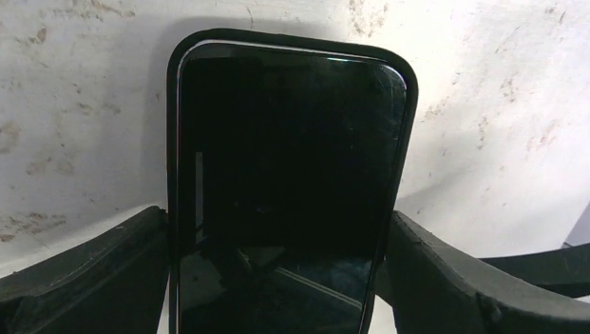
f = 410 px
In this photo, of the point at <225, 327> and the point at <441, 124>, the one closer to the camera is the point at <225, 327>.
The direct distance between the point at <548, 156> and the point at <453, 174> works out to 0.157 m.
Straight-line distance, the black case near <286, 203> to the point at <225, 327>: 0.054 m.
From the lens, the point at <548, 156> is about 0.385 m away.
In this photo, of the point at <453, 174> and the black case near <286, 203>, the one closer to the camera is the black case near <286, 203>.
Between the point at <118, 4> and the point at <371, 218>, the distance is 0.103 m.
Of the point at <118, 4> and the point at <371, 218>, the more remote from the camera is the point at <371, 218>.
